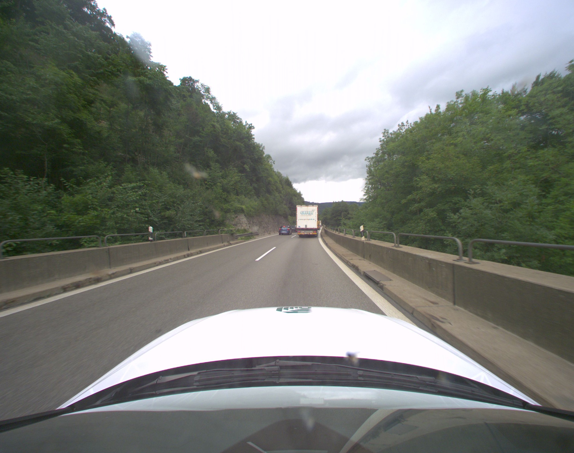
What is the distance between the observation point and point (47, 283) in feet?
17.5

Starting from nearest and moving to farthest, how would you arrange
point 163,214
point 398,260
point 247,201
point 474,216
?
point 398,260 < point 474,216 < point 163,214 < point 247,201

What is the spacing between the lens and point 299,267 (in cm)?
807

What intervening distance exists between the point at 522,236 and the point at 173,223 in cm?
1937

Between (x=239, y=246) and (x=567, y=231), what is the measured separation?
16.7 m

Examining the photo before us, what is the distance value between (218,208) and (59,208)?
12484mm

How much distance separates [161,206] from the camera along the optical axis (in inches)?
600

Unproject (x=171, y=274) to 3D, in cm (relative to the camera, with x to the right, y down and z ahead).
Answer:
(-384, 157, 690)

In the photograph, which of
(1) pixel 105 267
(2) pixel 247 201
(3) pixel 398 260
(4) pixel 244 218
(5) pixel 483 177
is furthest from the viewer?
(2) pixel 247 201

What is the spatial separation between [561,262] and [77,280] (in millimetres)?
16771

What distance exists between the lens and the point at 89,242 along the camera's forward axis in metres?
11.3

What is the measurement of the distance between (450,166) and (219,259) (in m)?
15.8

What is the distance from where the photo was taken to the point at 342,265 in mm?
8285

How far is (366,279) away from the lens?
20.1ft

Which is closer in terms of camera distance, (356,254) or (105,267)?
(105,267)

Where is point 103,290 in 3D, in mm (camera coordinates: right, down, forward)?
(-4625, 1600, 5288)

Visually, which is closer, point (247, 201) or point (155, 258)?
point (155, 258)

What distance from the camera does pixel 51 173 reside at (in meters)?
14.7

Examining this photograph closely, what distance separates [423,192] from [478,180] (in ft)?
9.22

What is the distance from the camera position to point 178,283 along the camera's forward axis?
5.97m

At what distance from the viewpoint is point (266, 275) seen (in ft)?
22.2

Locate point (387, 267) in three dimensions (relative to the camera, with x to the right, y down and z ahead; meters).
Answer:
(2.86, 1.23, 6.37)

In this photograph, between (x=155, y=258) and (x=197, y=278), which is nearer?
(x=197, y=278)
